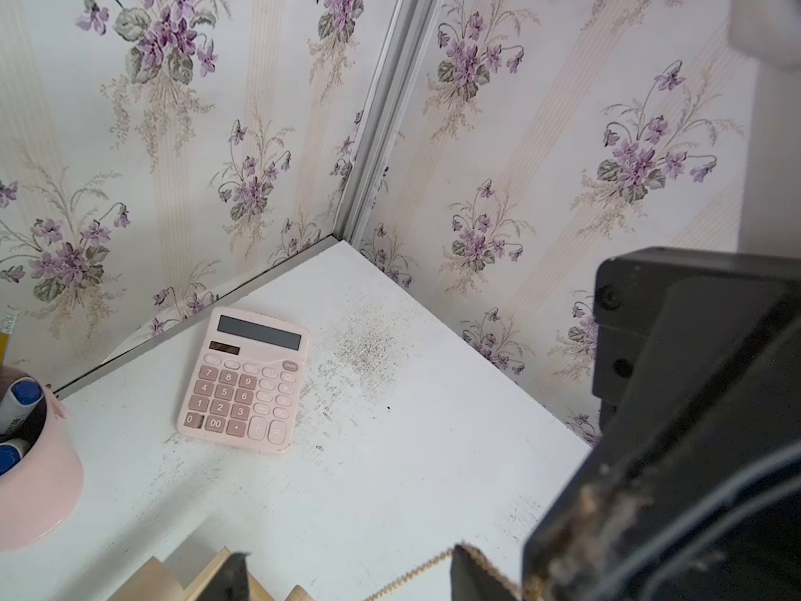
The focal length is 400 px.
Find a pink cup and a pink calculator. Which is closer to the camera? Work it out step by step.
Pink cup: pixel (7, 513), depth ≈ 28.0 cm
Pink calculator: pixel (239, 406), depth ≈ 43.6 cm
Comparison: 28.0 < 43.6
Answer: pink cup
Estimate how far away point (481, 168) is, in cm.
56.0
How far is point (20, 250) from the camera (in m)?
0.323
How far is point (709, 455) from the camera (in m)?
0.064
